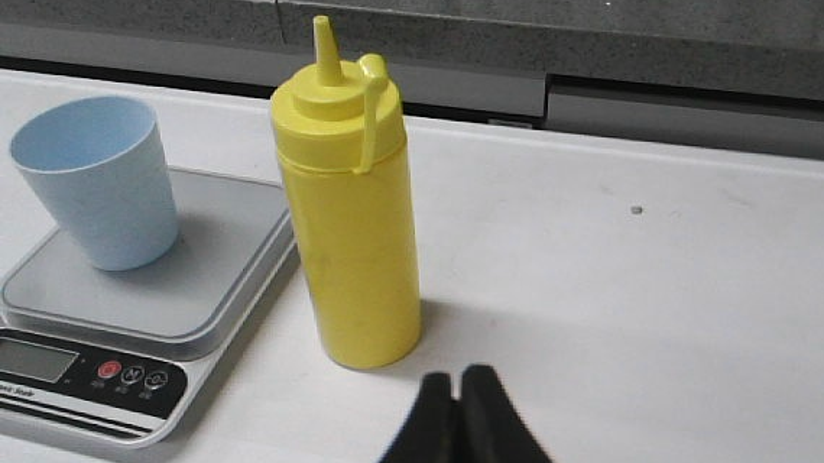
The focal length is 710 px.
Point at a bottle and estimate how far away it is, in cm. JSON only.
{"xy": [338, 122], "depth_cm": 31.1}
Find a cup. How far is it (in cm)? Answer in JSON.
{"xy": [107, 191], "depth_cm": 37.9}
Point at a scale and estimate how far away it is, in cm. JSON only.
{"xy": [107, 353], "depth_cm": 40.0}
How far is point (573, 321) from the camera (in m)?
0.439
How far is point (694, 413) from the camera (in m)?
0.387
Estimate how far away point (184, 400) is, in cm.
37.5
